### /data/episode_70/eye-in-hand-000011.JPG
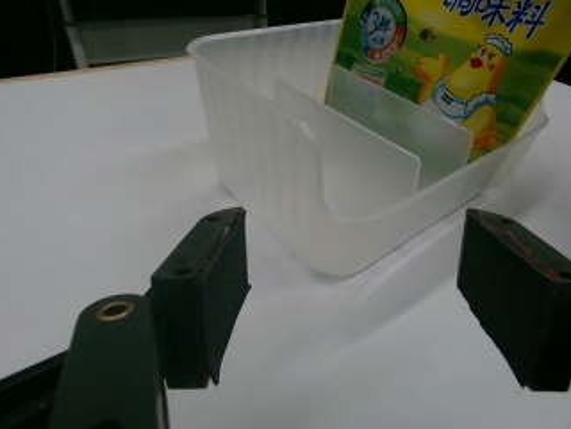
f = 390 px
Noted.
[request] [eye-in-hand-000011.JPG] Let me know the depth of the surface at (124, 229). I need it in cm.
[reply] 24.0 cm
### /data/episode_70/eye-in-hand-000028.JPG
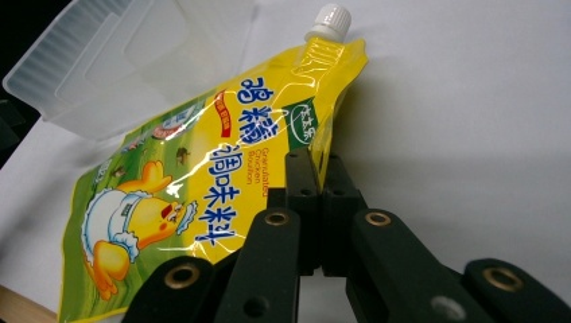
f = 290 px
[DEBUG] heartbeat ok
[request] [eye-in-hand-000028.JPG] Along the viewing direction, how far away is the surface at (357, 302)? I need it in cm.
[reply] 7.2 cm
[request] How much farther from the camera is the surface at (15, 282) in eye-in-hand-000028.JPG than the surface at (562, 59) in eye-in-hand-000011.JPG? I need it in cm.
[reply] 6.3 cm
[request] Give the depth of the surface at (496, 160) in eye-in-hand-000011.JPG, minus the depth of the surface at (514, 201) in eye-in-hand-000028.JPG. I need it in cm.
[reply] 13.7 cm
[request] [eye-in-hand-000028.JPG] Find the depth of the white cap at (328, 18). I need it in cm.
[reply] 16.9 cm
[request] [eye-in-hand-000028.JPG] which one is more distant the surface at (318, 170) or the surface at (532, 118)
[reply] the surface at (532, 118)
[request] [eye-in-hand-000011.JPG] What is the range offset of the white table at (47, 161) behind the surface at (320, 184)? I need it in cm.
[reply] 11.4 cm
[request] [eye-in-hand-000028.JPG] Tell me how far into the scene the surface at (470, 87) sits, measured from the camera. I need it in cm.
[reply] 13.8 cm
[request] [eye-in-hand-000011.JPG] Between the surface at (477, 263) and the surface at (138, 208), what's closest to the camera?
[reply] the surface at (477, 263)
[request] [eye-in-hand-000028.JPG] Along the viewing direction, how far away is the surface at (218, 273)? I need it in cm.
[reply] 6.2 cm
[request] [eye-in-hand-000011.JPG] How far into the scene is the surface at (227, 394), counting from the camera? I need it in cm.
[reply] 16.6 cm
